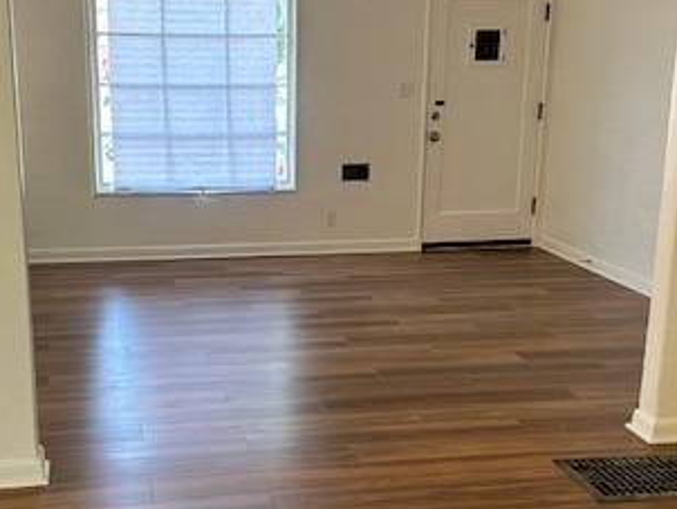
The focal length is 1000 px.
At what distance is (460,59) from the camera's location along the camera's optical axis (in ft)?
26.5

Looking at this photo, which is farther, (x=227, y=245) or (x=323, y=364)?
(x=227, y=245)

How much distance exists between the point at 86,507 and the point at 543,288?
13.9ft

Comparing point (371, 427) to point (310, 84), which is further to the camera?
point (310, 84)

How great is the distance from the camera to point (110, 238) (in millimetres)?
7612

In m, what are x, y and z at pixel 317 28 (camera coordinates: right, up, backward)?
(-0.17, 1.71, -7.71)

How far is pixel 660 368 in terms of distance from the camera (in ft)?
13.7

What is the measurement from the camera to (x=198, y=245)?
779 cm

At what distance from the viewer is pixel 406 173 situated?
811cm

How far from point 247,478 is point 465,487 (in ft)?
2.67

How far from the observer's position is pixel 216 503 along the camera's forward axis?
3517 mm

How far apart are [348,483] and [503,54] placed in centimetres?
521

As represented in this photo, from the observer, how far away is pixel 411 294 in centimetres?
673

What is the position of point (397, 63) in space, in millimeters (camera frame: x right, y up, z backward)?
(453, 1471, -7926)

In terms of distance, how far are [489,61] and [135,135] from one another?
2.85 meters

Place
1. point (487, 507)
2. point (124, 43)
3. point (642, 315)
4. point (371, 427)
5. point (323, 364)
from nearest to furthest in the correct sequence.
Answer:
1. point (487, 507)
2. point (371, 427)
3. point (323, 364)
4. point (642, 315)
5. point (124, 43)

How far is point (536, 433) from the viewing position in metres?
4.27

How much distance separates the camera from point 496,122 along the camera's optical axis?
8252mm

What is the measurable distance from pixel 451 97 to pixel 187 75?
2.10 meters

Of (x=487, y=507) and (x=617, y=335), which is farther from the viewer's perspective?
(x=617, y=335)

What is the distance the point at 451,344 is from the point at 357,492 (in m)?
2.04

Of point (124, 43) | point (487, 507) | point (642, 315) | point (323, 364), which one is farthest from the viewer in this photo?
point (124, 43)

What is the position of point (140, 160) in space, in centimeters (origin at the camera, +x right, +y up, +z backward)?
(-152, 71, -762)
